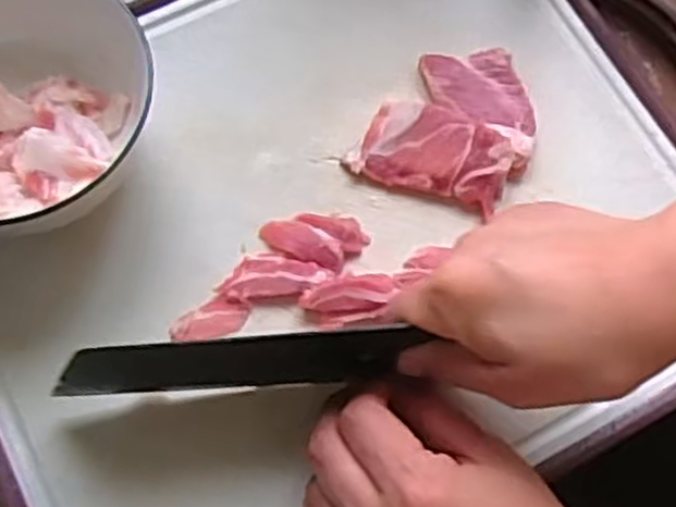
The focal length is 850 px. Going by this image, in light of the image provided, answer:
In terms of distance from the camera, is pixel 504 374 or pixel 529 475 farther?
pixel 529 475

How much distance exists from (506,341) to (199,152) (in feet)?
0.611

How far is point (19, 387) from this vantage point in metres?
0.367

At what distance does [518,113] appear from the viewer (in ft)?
1.379

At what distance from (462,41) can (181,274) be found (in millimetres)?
190

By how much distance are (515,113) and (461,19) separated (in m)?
0.066

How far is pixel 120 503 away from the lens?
35.9 cm

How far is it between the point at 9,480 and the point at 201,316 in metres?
0.107

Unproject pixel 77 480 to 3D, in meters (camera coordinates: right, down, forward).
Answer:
(-0.111, 0.097, 0.359)

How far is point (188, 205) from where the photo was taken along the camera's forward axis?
401 mm

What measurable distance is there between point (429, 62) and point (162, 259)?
0.165 metres

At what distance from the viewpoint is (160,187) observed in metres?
0.399

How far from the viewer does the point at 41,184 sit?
37.8 cm

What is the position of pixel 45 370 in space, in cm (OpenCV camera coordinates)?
(-12.9, 5.2, 37.1)

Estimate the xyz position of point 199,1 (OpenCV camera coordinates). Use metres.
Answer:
(-0.072, -0.131, 0.437)

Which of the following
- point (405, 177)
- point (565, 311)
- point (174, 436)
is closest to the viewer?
point (565, 311)

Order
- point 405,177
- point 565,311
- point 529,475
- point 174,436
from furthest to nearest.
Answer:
point 405,177
point 174,436
point 529,475
point 565,311

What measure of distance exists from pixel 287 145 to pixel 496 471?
0.186 m

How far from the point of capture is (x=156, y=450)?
365 millimetres

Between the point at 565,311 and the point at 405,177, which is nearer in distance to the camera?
the point at 565,311

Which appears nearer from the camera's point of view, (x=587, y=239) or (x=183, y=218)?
(x=587, y=239)

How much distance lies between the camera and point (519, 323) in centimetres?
29.3

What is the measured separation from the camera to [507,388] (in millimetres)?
303
